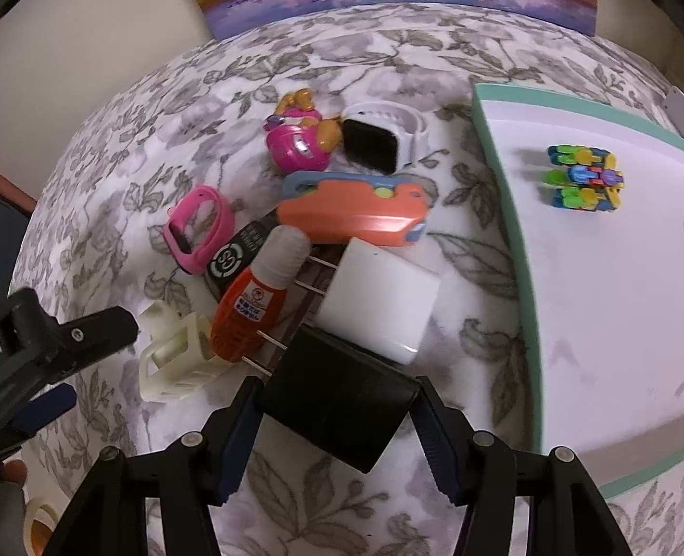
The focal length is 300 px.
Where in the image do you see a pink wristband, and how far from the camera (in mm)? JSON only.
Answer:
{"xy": [196, 229], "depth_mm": 190}

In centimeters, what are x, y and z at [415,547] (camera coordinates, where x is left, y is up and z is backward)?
(-3.8, -13.0, -9.6)

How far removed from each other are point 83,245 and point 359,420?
339 mm

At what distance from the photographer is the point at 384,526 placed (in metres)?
0.10

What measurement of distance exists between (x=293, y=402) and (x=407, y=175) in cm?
13.7

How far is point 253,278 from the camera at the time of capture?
0.392ft

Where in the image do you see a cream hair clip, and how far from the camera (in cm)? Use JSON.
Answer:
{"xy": [171, 360], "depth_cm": 12.8}

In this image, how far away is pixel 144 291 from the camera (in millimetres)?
185

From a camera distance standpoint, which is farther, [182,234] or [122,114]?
[122,114]

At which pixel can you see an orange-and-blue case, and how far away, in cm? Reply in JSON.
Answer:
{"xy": [349, 210], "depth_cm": 12.6}

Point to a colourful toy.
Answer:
(583, 177)

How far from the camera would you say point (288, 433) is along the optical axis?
0.13m

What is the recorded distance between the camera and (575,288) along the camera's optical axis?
120 mm

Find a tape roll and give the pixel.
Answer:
[39,523]

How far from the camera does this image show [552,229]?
132 mm

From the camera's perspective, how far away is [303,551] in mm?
105

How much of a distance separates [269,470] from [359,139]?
0.19 m

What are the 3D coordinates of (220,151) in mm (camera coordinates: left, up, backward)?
(99, 107, -214)

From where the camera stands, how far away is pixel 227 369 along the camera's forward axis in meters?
0.14

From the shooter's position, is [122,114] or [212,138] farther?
[122,114]

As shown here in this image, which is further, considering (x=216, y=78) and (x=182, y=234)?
(x=216, y=78)

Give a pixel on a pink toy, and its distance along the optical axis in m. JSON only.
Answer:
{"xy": [297, 139], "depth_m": 0.150}

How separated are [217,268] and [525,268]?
0.476 feet
